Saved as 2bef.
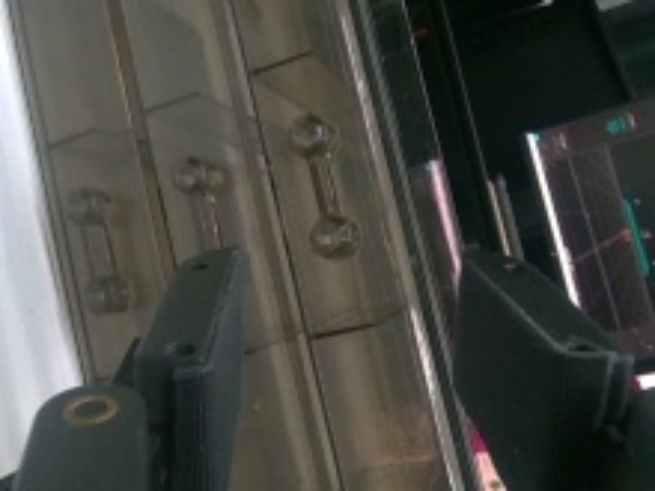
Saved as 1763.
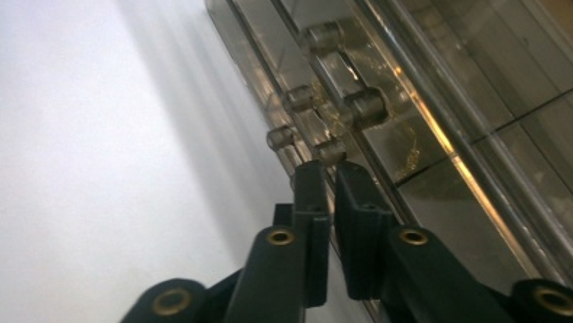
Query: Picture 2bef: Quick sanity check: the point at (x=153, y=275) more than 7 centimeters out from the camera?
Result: yes
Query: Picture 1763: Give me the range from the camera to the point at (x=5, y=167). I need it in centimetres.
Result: 14.6
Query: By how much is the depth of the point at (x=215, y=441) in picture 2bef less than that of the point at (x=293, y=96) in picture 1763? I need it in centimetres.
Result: 6.3
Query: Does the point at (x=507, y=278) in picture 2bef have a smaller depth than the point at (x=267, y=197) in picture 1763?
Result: yes
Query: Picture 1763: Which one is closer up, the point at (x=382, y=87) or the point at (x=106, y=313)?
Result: point at (x=382, y=87)
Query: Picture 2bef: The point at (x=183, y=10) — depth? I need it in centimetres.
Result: 18.1
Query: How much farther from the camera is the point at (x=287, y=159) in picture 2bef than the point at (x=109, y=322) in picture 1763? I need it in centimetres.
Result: 3.9
